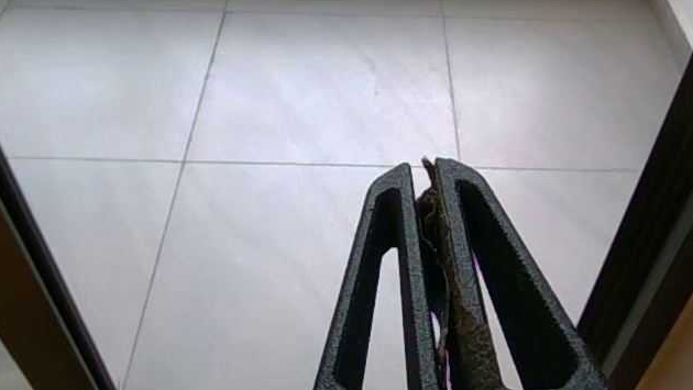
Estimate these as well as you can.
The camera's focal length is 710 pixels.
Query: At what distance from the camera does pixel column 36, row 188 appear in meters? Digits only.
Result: 1.46
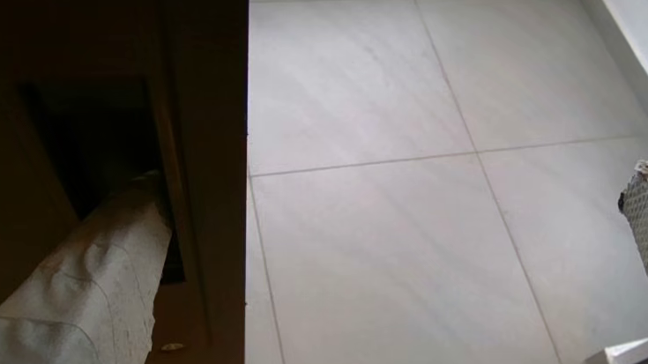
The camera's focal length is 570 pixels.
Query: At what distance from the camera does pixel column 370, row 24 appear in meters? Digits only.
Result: 1.69
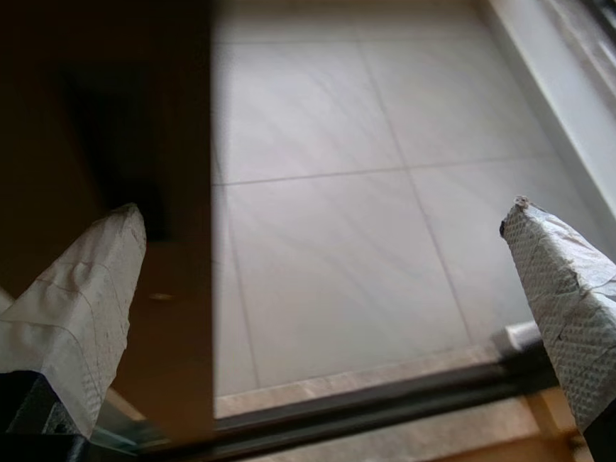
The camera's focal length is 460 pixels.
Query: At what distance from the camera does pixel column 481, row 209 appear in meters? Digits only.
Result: 1.49
